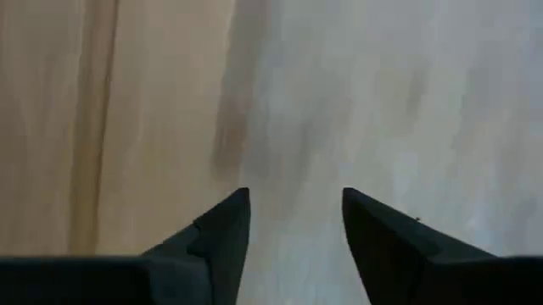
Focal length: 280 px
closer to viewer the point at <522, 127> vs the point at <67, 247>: the point at <67, 247>
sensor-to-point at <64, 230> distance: 18.5cm
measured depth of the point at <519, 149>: 22.3cm
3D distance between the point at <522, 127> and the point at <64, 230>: 35.2cm
